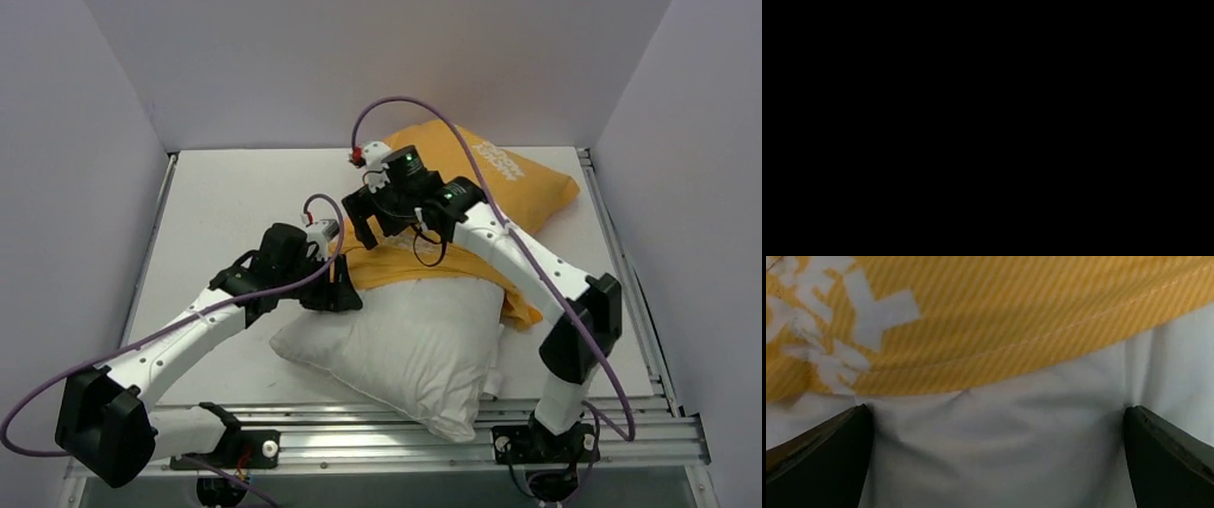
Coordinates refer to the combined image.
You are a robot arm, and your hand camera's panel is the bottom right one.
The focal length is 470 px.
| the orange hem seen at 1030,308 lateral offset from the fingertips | Right by 1.0 centimetres |
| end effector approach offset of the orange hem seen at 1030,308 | 0.7 centimetres |
